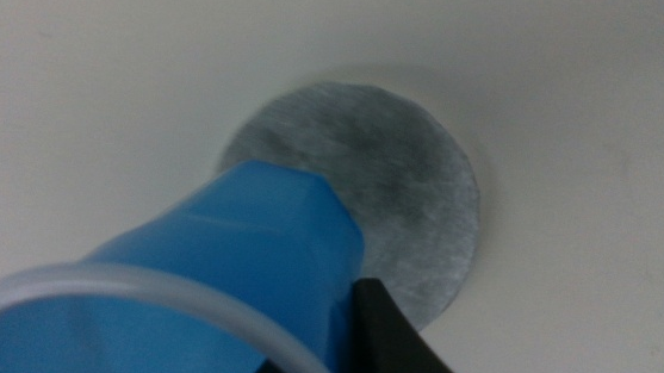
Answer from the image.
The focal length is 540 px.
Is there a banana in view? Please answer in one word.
No

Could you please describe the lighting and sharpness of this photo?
The photo is dim and rather blurry.

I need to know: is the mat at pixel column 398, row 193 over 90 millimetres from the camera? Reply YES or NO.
YES.

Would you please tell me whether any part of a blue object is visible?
Yes, it is.

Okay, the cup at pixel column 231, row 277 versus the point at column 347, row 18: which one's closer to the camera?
The cup at pixel column 231, row 277.

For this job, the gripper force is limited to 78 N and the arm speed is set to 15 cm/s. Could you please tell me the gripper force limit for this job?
78 N

